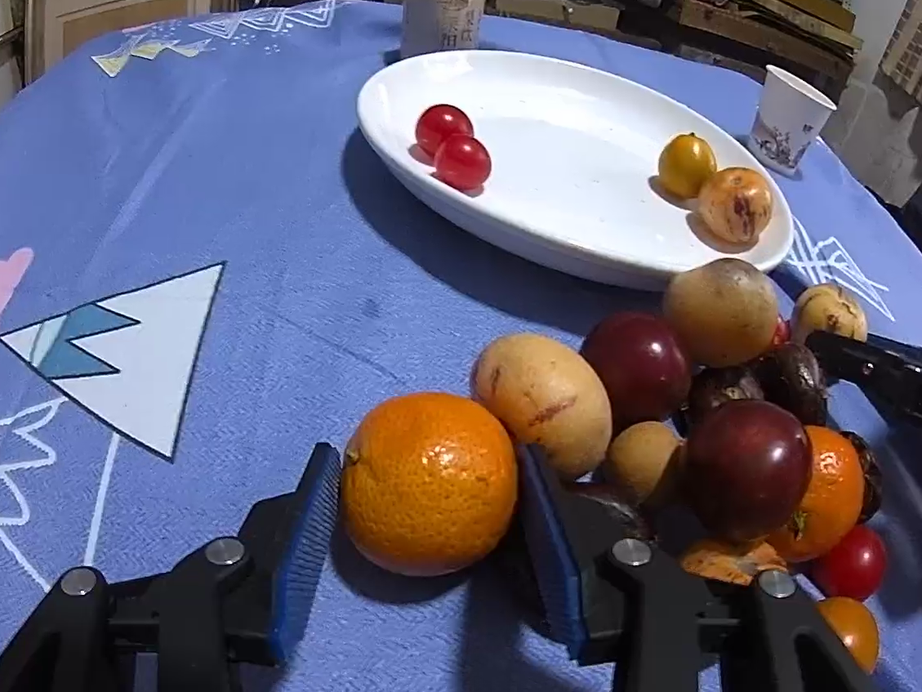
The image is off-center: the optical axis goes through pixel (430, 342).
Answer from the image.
(1) Taking the camera as the origin, where is the paper cup? Express it as x, y, z in cm along x right, y down, z forward.
Solution: 31.0, -18.8, 30.6
